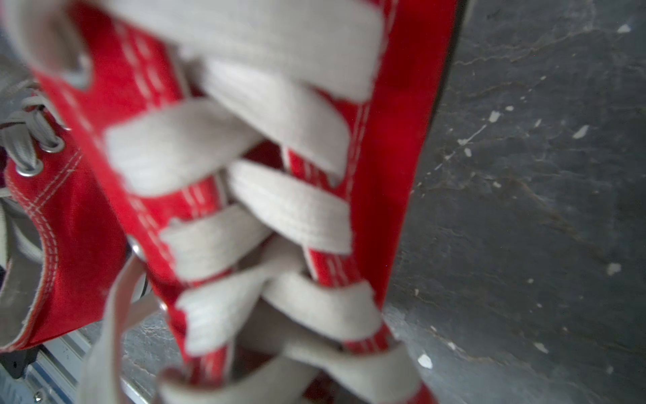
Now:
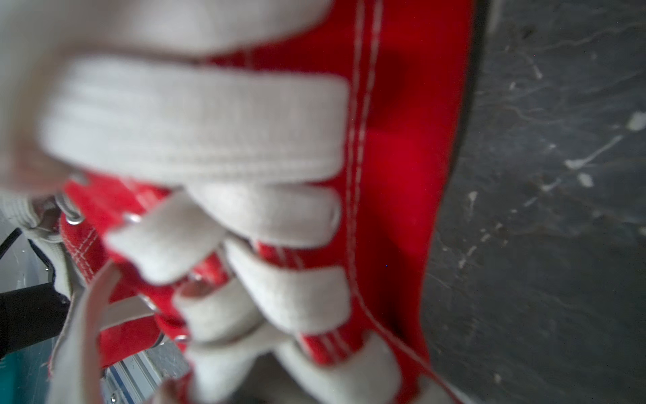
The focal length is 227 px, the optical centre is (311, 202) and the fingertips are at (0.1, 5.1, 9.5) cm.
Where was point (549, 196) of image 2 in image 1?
[448, 163]
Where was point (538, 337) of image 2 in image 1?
[440, 258]
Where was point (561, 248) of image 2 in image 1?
[454, 197]
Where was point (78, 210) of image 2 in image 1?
[34, 157]
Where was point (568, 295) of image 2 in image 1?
[457, 227]
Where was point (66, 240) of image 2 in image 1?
[17, 192]
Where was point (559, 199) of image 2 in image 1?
[454, 164]
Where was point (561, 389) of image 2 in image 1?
[451, 290]
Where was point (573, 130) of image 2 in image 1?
[462, 119]
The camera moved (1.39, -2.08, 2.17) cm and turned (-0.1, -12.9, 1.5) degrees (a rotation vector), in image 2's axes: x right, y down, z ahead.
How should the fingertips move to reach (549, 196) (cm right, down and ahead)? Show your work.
Match in image 1: (448, 163)
Lens distortion: small
Without the rotation = (448, 163) rotated by (0.1, 12.9, -1.5) degrees = (529, 150)
Parallax in y = 150 - 196 = -46 px
Pixels from centre = 150 - 202 = -52 px
Depth = (focal length * move down - pixels from centre * move ahead) / parallax = (227 * (-2.08) - (-52) * 2.17) / (-46) = (-472.16 - (-112.84)) / (-46) = -359.32 / (-46) = 7.8 cm
Right of the camera = (x - centre x) * depth / focal length = (549 - 311) * 7.8 / 227 = 8.2 cm
Down from the camera = (y - centre y) * depth / focal length = (196 - 202) * 7.8 / 227 = -0.2 cm
From the fingertips = (right, down, depth) - fingertips = (8.2, -0.2, 7.8) - (0.1, 5.1, 9.5) = (8.1, -5.3, -1.7) cm
Between the fingers? no
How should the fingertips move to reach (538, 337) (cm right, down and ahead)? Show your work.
Match in image 1: (440, 258)
Lens distortion: small
Without the rotation = (440, 258) rotated by (0.1, 12.9, -1.5) degrees = (521, 263)
Parallax in y = 263 - 337 = -74 px
Pixels from centre = 263 - 202 = 61 px
Depth = (focal length * move down - pixels from centre * move ahead) / parallax = (227 * (-2.08) - 61 * 2.17) / (-74) = (-472.16 - 132.37) / (-74) = -604.53 / (-74) = 8.2 cm
Right of the camera ~ 8.2 cm
Down from the camera ~ 4.5 cm
From the fingertips = (right, down, depth) - fingertips = (8.2, 4.5, 8.2) - (0.1, 5.1, 9.5) = (8.1, -0.6, -1.3) cm
Between the fingers? no
